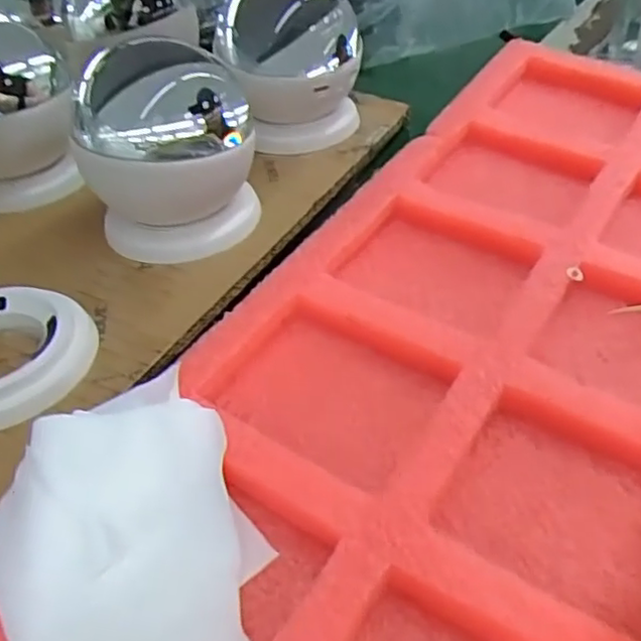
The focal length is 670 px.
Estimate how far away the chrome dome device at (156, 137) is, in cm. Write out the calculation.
Endpoints: (163, 37), (163, 264)
Physical span: about 9.6 cm
Apparent span = 264 - 37 = 227 px
Distance = focal length * physical span / apparent span = 670 * 9.6 / 227 = 28.3 cm
